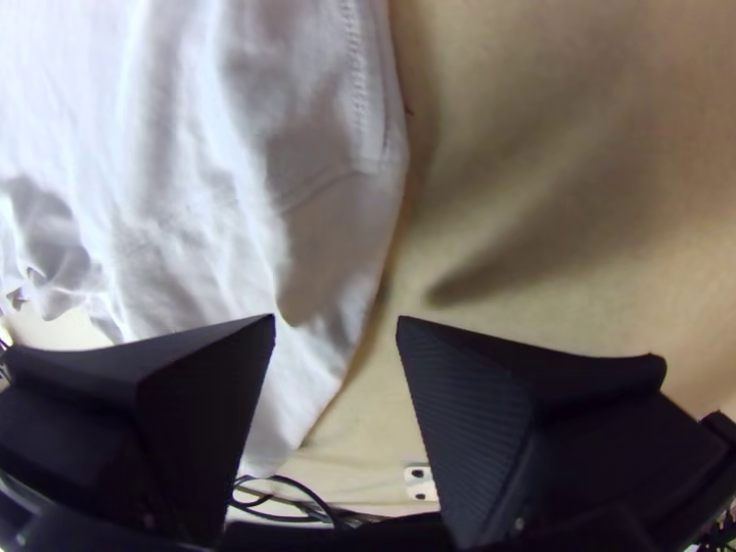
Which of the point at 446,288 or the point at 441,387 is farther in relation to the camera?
the point at 446,288

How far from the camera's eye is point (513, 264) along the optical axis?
0.351 ft

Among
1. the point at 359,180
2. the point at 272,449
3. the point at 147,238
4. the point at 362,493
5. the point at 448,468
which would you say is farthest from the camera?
the point at 362,493

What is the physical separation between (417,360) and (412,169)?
0.053 metres

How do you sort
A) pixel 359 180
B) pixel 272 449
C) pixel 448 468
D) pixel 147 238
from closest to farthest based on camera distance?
pixel 448 468, pixel 359 180, pixel 147 238, pixel 272 449

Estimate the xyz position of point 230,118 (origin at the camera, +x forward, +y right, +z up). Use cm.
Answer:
(9.2, -4.1, 4.7)

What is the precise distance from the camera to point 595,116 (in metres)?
0.077

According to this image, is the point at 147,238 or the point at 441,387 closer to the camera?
the point at 441,387

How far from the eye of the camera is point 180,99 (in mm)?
98

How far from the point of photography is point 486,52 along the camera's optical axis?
0.075m

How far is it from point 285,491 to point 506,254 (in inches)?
10.81

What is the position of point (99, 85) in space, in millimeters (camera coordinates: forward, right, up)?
(98, -111, 77)

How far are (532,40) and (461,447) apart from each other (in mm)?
101

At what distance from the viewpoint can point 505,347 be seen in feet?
0.215

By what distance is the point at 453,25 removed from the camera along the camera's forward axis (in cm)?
7.3

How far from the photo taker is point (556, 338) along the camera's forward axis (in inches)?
4.69

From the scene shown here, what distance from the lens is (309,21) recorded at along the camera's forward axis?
0.078m

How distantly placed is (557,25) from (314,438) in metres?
0.218

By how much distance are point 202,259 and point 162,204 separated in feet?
0.094

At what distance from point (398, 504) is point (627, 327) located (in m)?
0.207

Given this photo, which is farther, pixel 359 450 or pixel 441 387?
pixel 359 450

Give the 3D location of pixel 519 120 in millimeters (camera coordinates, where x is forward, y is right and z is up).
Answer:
(83, 43, 41)

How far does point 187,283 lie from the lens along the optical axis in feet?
0.429
